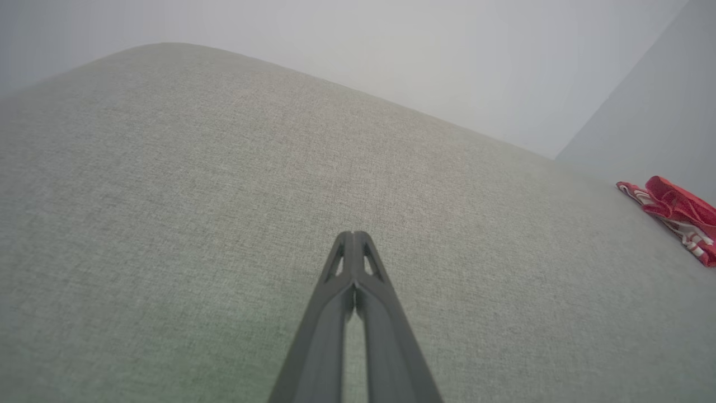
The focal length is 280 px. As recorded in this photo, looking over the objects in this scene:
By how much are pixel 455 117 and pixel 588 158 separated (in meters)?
0.372

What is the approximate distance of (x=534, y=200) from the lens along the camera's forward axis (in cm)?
29.4

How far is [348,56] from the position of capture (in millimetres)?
596

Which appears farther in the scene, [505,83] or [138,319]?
[505,83]

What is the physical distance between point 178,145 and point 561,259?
334 millimetres

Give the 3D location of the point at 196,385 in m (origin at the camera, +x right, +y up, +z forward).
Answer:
(-0.075, -0.089, 0.123)

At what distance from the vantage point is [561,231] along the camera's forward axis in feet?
0.870

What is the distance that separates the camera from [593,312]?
20.8 centimetres

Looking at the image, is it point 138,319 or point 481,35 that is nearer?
point 138,319

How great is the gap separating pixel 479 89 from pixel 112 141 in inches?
25.64

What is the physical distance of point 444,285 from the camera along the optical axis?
18.7cm

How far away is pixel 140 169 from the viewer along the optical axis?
0.612 feet

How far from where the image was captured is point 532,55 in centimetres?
56.1

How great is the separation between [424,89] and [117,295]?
63.6 cm

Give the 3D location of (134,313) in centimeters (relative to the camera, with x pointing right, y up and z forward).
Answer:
(-11.1, -6.0, 13.2)

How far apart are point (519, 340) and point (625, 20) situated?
26.92 inches

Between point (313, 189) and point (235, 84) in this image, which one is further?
point (235, 84)

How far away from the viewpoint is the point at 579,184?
0.376 m

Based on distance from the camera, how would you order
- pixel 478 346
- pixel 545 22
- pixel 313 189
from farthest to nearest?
pixel 545 22, pixel 313 189, pixel 478 346

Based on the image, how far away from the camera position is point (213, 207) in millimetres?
179

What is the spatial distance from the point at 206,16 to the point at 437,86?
0.507 m

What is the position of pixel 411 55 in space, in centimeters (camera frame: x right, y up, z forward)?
(11.6, 29.7, 58.4)

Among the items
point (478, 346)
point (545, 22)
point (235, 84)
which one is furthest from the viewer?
point (545, 22)
